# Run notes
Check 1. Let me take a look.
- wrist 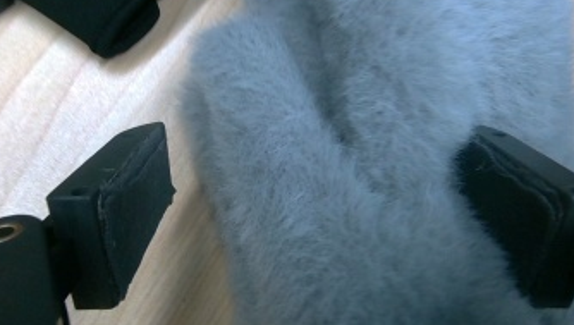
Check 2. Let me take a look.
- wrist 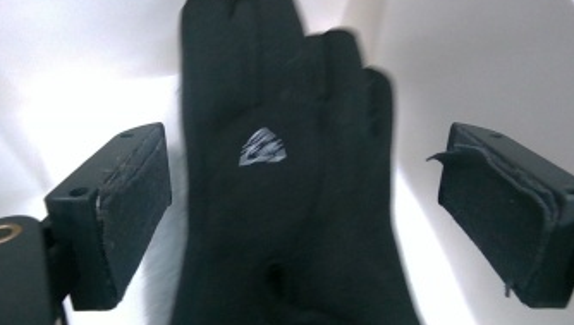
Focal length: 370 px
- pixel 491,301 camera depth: 20.7 centimetres
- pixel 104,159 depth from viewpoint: 8.0 centimetres
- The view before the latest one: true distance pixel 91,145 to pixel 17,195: 2.4 centimetres
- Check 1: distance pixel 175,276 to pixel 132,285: 1.2 centimetres
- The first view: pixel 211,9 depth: 13.9 centimetres
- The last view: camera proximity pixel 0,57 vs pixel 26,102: Pixel 0,57
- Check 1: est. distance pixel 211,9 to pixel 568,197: 12.4 centimetres
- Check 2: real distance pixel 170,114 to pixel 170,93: 1.5 centimetres
